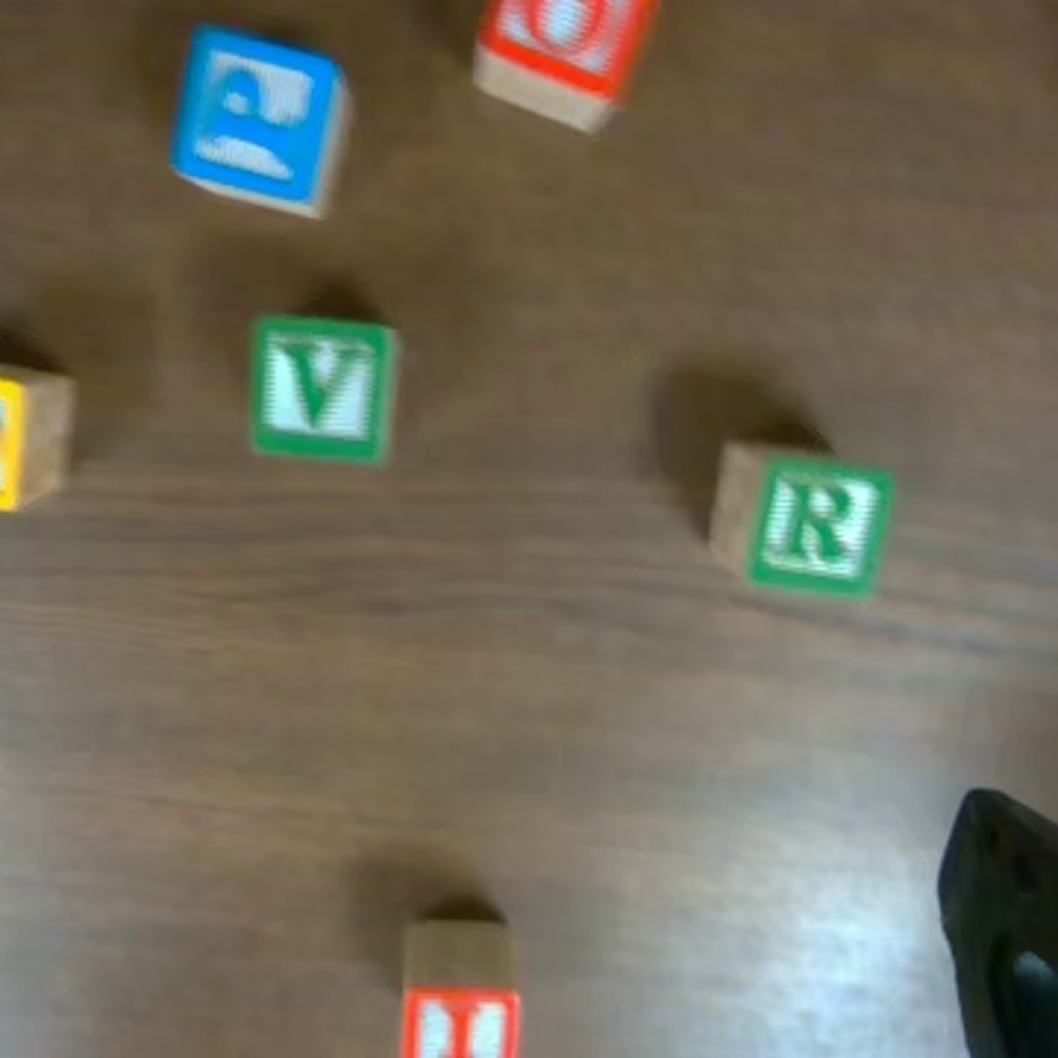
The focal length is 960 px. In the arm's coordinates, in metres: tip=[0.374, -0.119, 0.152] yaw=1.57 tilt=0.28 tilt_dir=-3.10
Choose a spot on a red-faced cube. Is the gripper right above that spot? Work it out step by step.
Red-faced cube: at (586, 63)
Where the gripper would land: (433, 547)
Error right in the picture ≈ 0.032 m
Error up in the picture ≈ 0.112 m
Picture right, in the arm's axes = (cos(yaw), sin(yaw)) = (cos(1.57), sin(1.57)) = (0.001, 1.000)
Picture up, in the arm's axes = (-sin(yaw), cos(yaw)) = (-1.000, 0.001)
Move = error right * picture right + error up * picture up = 0.032 * (0.001, 1.000) + 0.112 * (-1.000, 0.001) = (-0.112, 0.032) m
Target = tip + move = (0.374, -0.119) + (-0.112, 0.032) = (0.262, -0.087) m
Distance to move = sqrt((-0.112)^2 + 0.032^2) = 0.116 m
Lined up (within 0.02 m)? 0.116 >= 0.02, so no
